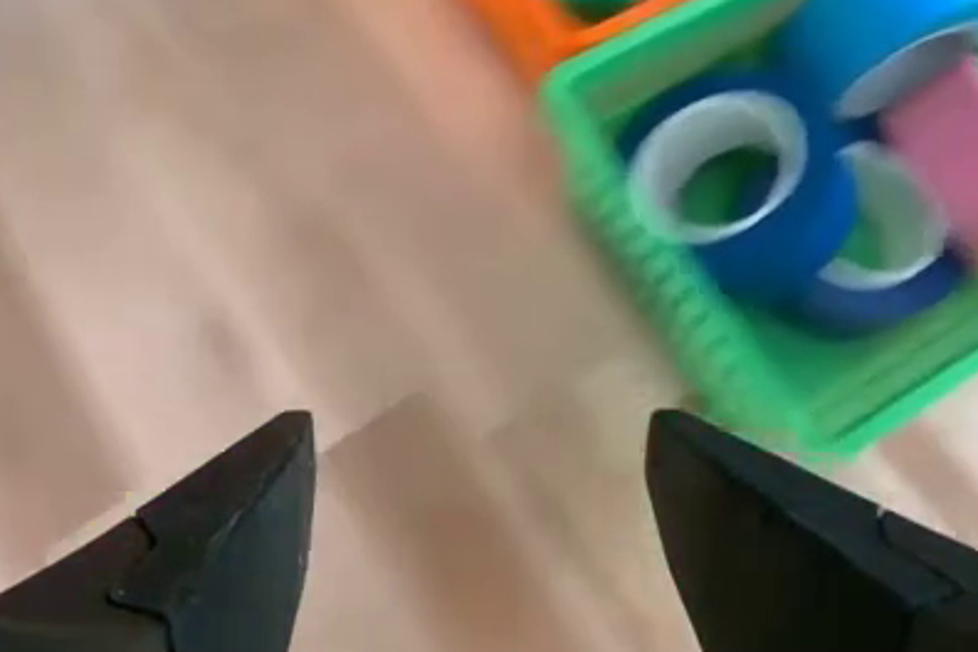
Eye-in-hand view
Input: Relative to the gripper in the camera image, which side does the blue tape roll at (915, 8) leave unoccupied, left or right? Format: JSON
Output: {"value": "left"}
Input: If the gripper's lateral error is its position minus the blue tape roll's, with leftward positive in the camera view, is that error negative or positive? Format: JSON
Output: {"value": "positive"}
